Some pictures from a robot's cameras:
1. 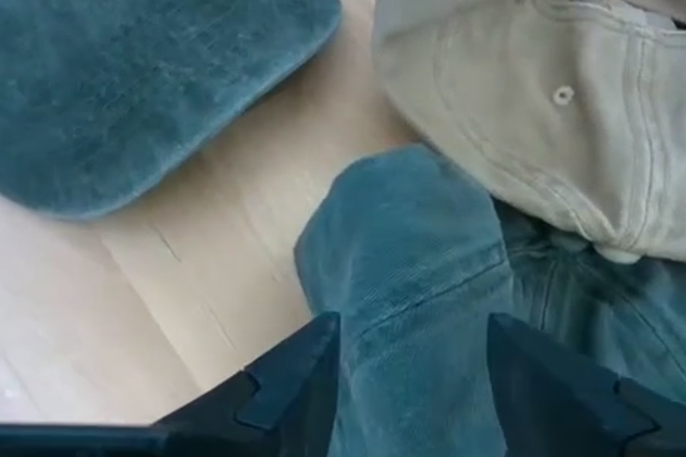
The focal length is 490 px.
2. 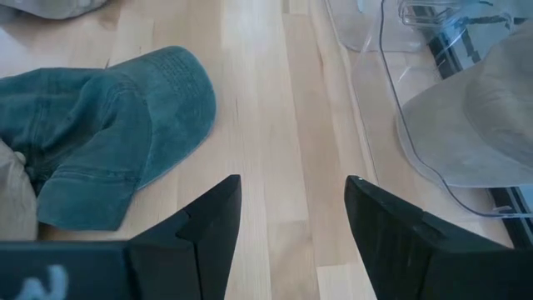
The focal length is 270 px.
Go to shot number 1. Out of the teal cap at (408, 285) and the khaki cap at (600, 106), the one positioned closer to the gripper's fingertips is the teal cap.
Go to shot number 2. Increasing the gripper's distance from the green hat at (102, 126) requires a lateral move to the right.
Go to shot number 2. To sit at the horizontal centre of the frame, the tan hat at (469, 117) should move left.
